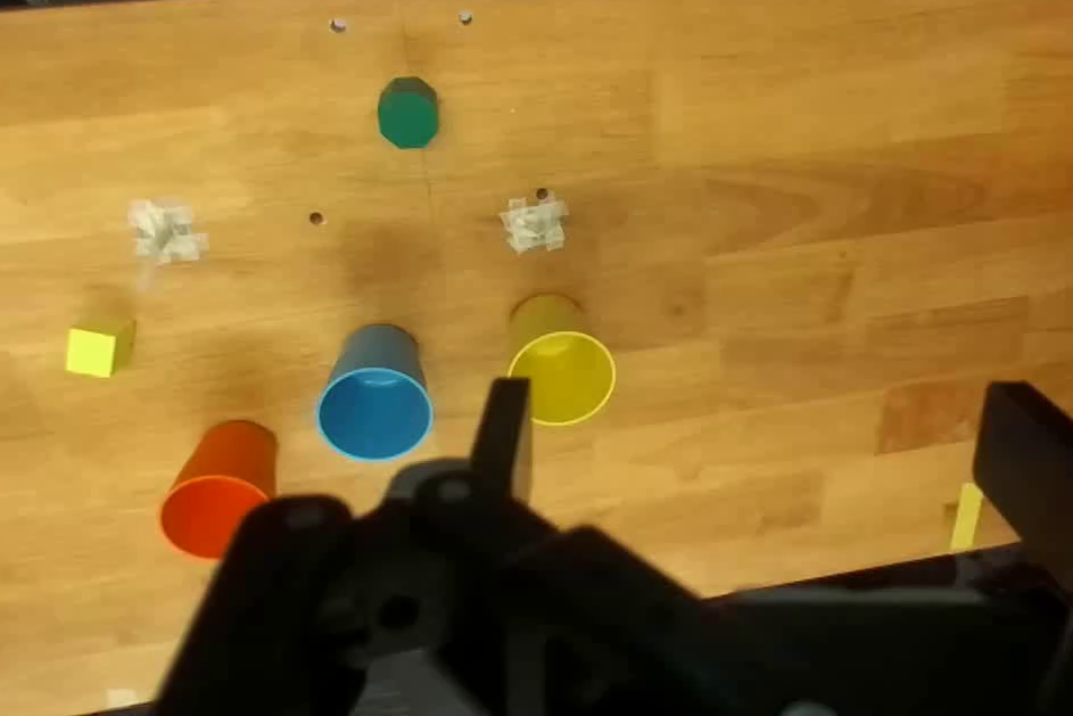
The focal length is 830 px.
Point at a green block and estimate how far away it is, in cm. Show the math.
Location: (409, 118)
Endpoints: (408, 76), (408, 148)
Apparent size = 148 − 76 = 72 px
True size ≈ 4.8 cm
Depth = focal length × true size ÷ apparent size = 830 × 4.8 ÷ 72 = 55.3 cm
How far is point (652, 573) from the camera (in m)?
0.091
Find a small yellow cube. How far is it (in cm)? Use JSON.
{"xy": [100, 350], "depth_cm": 57.2}
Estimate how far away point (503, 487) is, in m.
0.119
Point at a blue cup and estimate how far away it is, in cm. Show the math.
Location: (374, 413)
Endpoints: (373, 324), (373, 461)
Apparent size = 461 − 324 = 137 px
True size ≈ 10.0 cm
Depth = focal length × true size ÷ apparent size = 830 × 10.0 ÷ 137 = 60.6 cm
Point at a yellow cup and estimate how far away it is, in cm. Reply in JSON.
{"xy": [568, 375], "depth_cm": 63.3}
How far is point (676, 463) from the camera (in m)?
0.748
